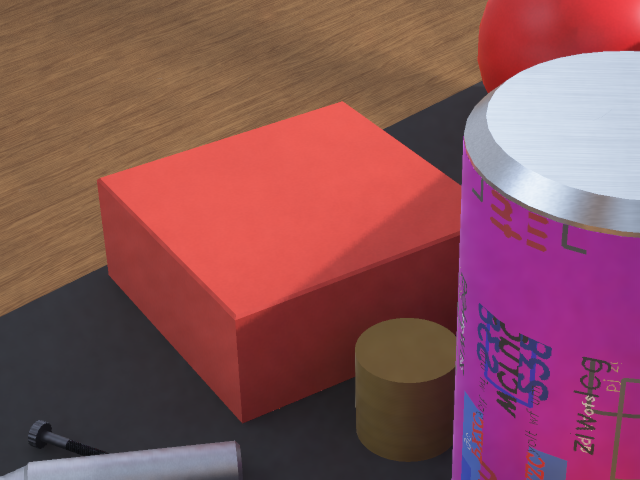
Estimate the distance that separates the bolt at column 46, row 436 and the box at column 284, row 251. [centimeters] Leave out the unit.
7.9
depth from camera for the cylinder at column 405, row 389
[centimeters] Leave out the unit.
35.8
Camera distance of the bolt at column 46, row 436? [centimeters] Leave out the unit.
37.6
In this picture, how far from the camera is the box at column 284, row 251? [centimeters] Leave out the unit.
39.0
